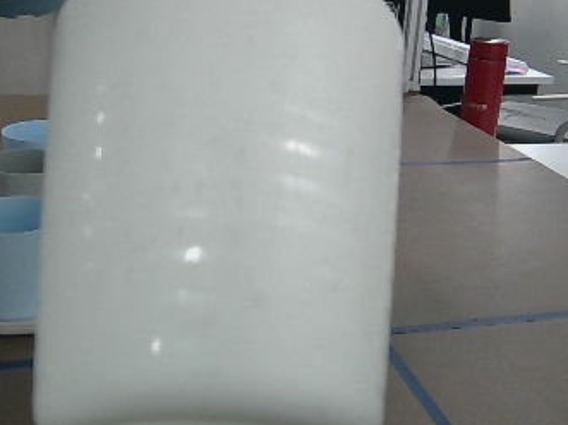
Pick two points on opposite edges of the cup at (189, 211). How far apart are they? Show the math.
Real size ≈ 7.5 cm
Edge pixels: (45, 203), (393, 223)
Size in pixels = √((393 − 45)² + (223 − 203)²) = 349 px
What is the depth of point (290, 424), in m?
0.142
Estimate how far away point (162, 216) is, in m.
0.151
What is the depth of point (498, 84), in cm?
134.3
